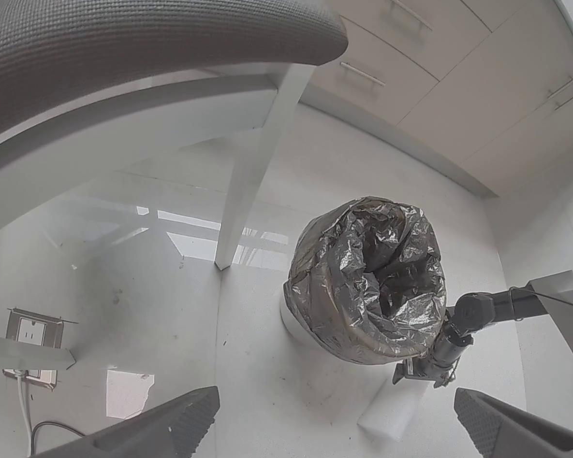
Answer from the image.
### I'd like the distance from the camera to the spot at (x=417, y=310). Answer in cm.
31.9 centimetres.

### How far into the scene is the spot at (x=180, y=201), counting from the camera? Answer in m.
It's roughly 0.536 metres from the lens.

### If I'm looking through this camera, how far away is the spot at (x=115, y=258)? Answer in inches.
Estimated at 17.0 inches.

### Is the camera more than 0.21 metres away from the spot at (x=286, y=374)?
Yes.

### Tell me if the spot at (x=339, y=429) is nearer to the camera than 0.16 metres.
No.

